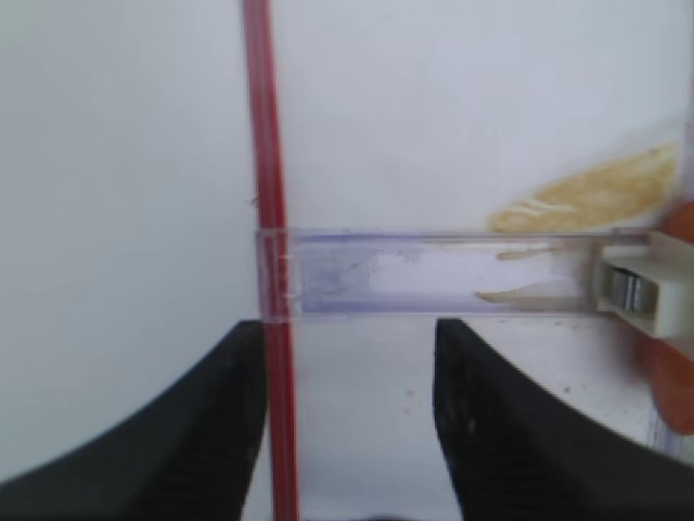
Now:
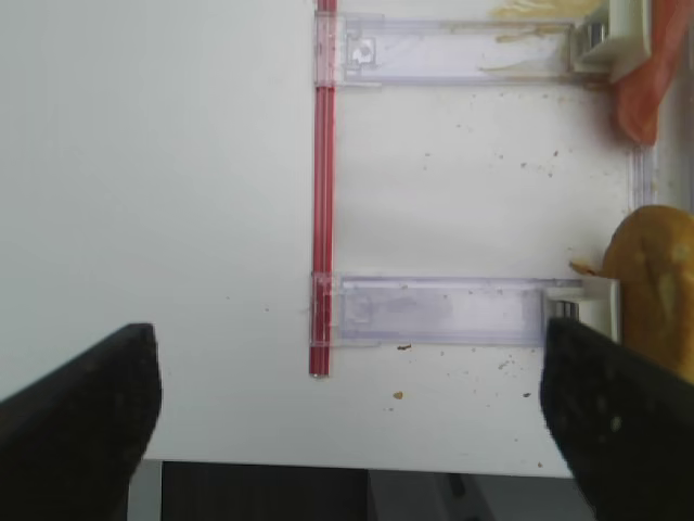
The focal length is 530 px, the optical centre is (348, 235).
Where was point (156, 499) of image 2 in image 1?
out of view
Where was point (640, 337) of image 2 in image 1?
out of view
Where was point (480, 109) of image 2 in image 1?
hidden
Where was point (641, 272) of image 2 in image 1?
out of view
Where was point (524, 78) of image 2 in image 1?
[531, 304]
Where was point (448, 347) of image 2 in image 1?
out of view
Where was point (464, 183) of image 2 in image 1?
hidden
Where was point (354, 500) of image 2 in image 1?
out of view
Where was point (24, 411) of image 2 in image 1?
on the gripper
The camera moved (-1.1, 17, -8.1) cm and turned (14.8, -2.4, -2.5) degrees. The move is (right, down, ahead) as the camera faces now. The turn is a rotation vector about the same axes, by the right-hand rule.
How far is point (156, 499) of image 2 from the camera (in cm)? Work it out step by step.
Match in image 1: out of view, so can't triangulate
Depth by eye ≈ 29.5 cm
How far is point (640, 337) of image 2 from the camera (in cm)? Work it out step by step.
Match in image 1: out of view, so can't triangulate
Depth by eye ≈ 21.8 cm
